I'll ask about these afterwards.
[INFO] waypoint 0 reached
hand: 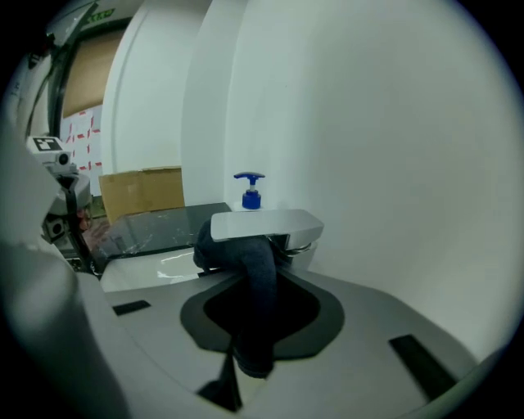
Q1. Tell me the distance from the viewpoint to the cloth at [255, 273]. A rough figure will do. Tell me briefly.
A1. I'd say 8 cm.

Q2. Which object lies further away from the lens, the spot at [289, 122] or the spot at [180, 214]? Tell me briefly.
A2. The spot at [180, 214], it's more distant.

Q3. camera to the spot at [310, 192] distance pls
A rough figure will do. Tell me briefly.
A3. The spot at [310, 192] sits about 18 cm away.

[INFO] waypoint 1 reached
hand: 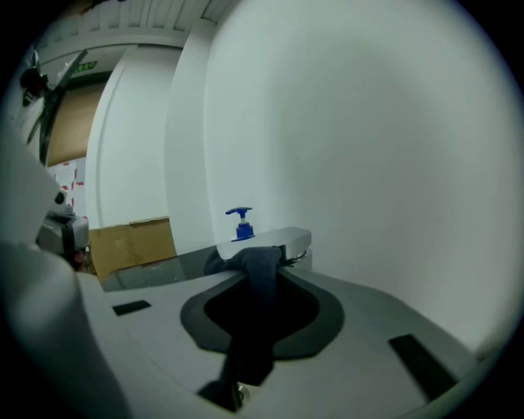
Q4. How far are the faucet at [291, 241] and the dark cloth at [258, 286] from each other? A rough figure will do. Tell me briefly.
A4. 5 cm or so.

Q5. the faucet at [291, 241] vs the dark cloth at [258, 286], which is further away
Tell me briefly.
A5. The faucet is farther.

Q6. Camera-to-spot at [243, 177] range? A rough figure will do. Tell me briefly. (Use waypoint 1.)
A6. It's 33 cm away.

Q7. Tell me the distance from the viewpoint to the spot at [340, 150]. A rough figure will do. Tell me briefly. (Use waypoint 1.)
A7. Around 14 cm.

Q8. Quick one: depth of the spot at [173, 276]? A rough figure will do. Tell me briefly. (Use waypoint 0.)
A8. That's 22 cm.

